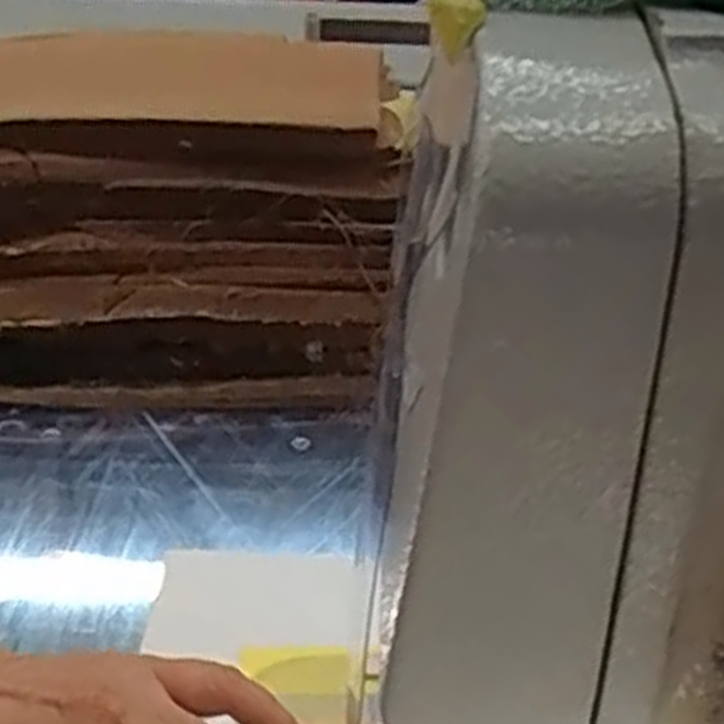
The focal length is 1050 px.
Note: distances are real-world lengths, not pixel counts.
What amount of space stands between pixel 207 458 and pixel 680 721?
37.5 centimetres

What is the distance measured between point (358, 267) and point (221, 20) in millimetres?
1006

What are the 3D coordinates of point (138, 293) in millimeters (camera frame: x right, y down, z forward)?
(-119, -36, 563)

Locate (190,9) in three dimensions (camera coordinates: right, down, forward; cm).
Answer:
(-23.9, -48.9, 150.1)

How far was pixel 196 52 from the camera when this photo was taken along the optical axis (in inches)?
63.11

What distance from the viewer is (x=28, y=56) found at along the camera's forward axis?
5.381 feet

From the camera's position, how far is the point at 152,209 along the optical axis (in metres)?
0.570

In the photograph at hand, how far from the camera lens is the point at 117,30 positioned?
1627mm

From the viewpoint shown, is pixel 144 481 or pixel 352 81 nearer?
pixel 144 481

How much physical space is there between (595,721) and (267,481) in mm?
351

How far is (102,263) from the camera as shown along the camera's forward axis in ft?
1.861

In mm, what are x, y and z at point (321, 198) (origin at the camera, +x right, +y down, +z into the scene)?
(-22, -87, 573)

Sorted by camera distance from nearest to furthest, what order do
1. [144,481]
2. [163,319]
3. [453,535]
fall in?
[453,535], [144,481], [163,319]

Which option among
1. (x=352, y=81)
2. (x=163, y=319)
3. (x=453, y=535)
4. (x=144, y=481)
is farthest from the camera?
(x=352, y=81)

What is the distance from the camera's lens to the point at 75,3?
1636mm

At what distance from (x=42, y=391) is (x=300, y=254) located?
156mm

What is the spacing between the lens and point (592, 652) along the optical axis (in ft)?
0.393

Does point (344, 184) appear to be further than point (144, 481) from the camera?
Yes

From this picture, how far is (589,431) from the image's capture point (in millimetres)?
105

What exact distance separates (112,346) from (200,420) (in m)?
0.087

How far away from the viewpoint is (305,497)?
461mm

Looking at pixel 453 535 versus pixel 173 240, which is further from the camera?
pixel 173 240
